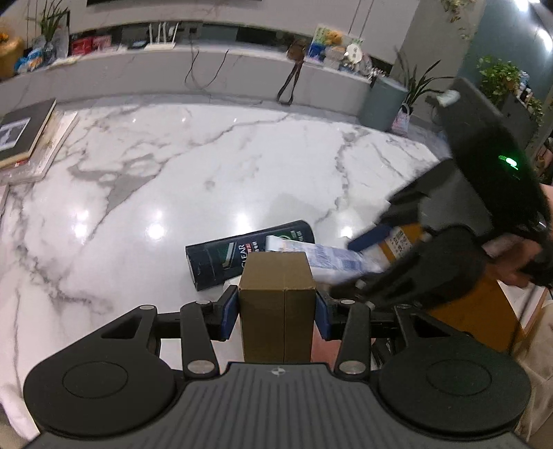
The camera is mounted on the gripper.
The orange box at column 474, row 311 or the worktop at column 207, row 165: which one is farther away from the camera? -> The worktop.
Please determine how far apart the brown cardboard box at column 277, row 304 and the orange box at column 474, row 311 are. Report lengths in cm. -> 21.5 cm.
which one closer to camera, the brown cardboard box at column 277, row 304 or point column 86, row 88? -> The brown cardboard box at column 277, row 304.
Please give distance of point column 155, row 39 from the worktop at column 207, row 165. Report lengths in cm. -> 156.2 cm.
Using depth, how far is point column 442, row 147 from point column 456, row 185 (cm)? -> 236.9 cm.
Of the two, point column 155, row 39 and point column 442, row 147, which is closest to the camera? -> Point column 155, row 39.
